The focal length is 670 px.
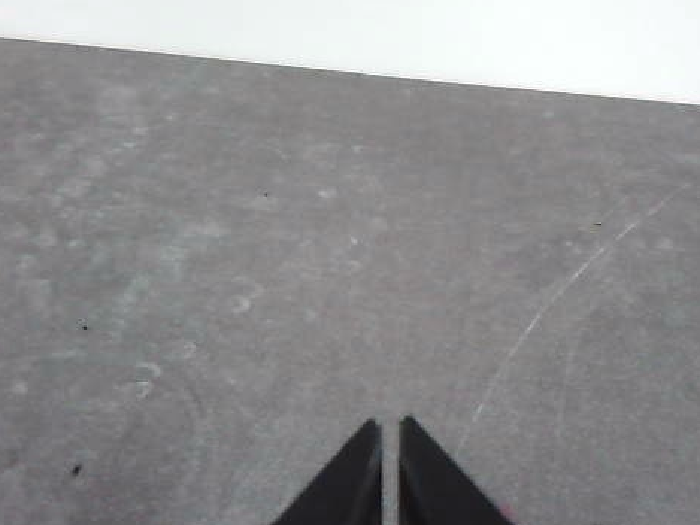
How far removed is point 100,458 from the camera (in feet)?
0.857

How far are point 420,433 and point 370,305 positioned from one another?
243mm

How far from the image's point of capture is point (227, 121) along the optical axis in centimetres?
55.9

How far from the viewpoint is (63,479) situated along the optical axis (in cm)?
25.2

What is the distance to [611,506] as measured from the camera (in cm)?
25.4

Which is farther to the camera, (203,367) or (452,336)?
(452,336)

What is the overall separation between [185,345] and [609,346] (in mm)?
211

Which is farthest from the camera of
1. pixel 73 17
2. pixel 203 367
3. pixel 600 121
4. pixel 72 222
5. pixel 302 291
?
pixel 73 17

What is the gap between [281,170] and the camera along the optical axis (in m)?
0.487

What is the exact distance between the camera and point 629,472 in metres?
0.268

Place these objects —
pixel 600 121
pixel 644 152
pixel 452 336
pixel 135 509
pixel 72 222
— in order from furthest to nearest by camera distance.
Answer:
pixel 600 121, pixel 644 152, pixel 72 222, pixel 452 336, pixel 135 509

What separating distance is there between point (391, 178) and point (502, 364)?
20.6cm

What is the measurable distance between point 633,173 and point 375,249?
24.9 cm

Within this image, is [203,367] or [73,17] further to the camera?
[73,17]

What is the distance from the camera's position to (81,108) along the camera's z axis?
558 mm

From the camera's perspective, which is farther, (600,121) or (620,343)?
(600,121)

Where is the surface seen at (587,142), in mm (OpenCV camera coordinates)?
(205, -104, 575)

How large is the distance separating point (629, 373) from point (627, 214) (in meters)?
0.179

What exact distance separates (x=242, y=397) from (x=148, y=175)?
0.748 ft

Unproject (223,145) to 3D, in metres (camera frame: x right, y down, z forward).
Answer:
(-0.095, -0.088, 0.518)

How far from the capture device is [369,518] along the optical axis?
0.099 metres

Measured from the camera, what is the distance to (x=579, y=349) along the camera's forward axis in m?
0.334

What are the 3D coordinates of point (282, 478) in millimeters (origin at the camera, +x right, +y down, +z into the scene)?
(-26, 83, 259)
